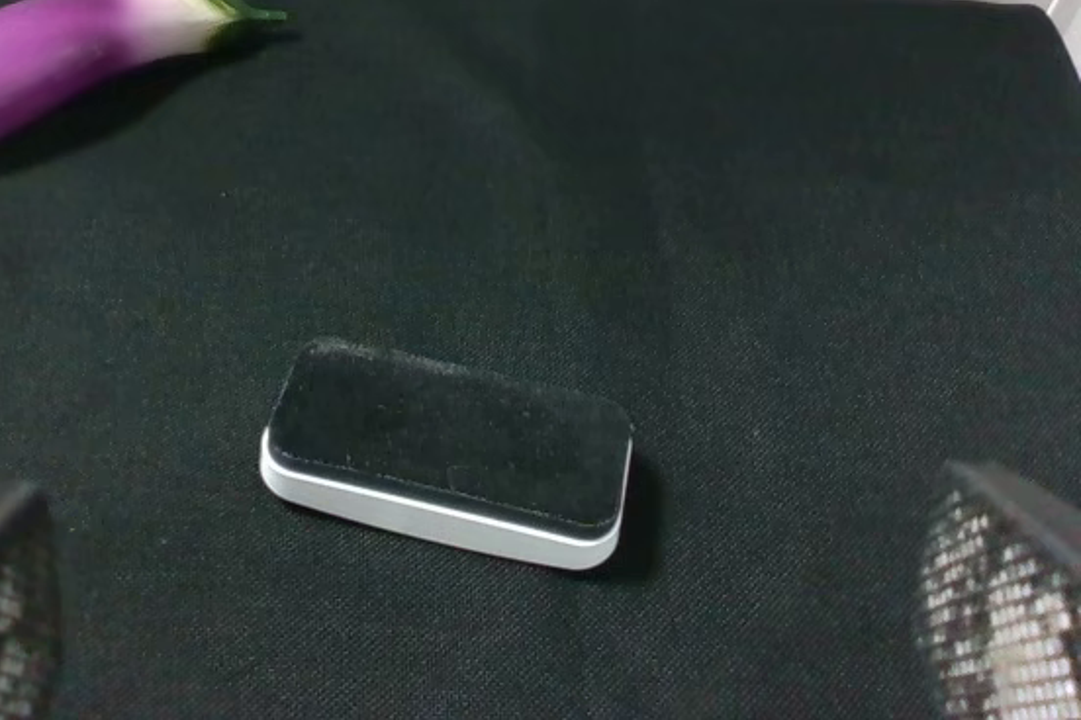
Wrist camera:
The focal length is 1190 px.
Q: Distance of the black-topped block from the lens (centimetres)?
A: 40.6 cm.
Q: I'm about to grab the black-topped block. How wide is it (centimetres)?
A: 6.1 cm.
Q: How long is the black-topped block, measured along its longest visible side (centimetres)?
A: 12.3 cm.
